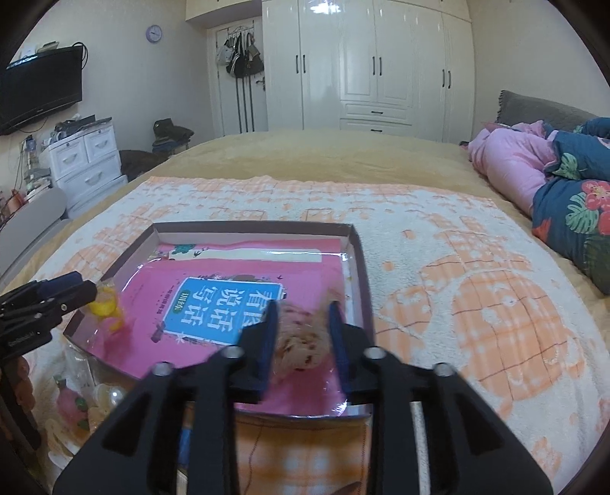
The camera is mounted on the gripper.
**From the camera's point of view, which is nearer: pixel 349,333 or pixel 181,227?**
pixel 349,333

**how far between pixel 349,333 and pixel 475,267
In cm, please. No need to be exact.**
27 centimeters

**quick q: pixel 150,229 under 60 centimeters from the cam? Write 1 for yes and 0 for no.**
1

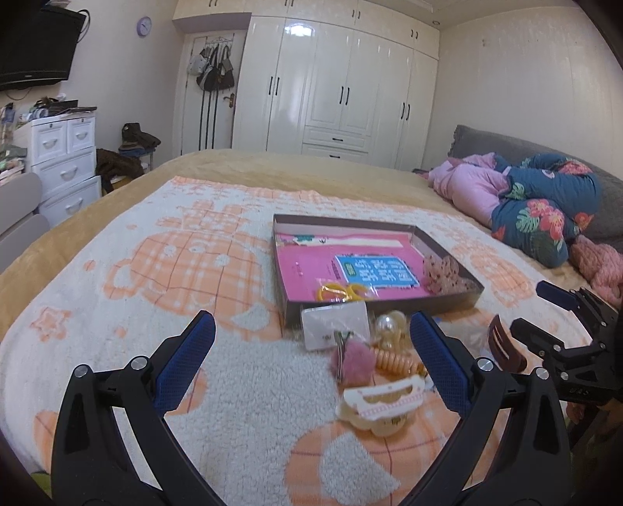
**From the camera's point of view, which is nearer: pixel 368,176 or pixel 145,340?**
pixel 145,340

**how far between pixel 272,429 and pixel 355,352
In cm, please. No need to be exact.**
9 centimeters

**quick q: pixel 300,136 under 600 centimeters from the cam? Write 1 for yes and 0 for no.**
1

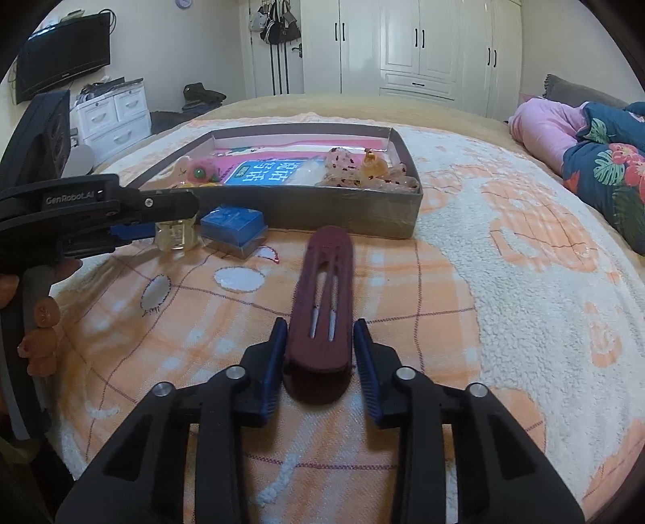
**From the camera's point of view, which is nearer: pixel 244,181 or pixel 497,396?**
pixel 497,396

**how far between pixel 421,364 and pixel 283,226
In cm, please. No need to be exact.**
14 centimeters

**quick q: pixel 283,226 under 10 centimeters from the cam? Write 1 for yes and 0 for no.**
0

